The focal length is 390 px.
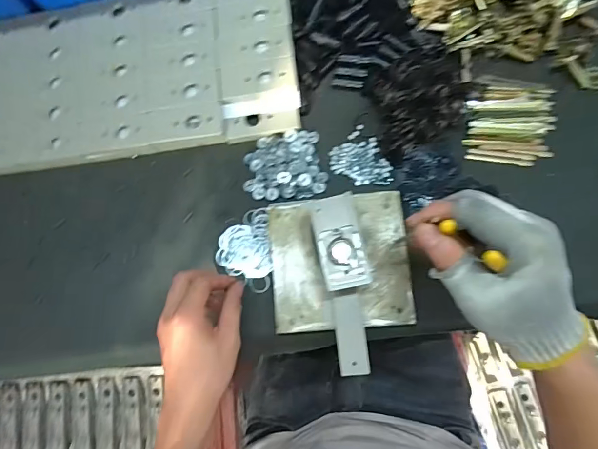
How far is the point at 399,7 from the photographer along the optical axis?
1.629ft

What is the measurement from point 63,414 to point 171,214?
18.80 inches

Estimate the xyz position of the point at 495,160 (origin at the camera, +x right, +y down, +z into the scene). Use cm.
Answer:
(22.2, -7.1, 46.7)

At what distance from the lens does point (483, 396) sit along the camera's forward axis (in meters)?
0.791

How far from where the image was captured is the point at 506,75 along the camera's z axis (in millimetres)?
496

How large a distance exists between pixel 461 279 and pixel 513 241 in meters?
0.042

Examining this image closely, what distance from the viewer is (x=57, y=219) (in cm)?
49.5

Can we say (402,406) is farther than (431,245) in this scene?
Yes

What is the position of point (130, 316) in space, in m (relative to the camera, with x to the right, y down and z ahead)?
(-0.214, 0.116, 0.467)

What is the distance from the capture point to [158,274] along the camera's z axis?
0.475 meters

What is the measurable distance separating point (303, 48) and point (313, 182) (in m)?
0.173

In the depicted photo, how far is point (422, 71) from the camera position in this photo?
1.586 feet

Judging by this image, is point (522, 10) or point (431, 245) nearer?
point (431, 245)

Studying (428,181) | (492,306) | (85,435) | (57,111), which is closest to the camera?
(492,306)

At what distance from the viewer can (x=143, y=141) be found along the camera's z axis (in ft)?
1.583

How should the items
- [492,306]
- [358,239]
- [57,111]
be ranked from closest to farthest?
1. [492,306]
2. [358,239]
3. [57,111]

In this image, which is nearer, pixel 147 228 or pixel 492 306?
pixel 492 306

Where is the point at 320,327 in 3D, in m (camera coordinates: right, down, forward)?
(0.022, 0.114, 0.421)

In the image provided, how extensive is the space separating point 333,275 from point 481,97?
0.280 meters

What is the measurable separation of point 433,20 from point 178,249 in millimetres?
415

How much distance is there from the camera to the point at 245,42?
497 mm

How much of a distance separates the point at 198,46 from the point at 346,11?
0.188 m

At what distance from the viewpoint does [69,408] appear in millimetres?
653
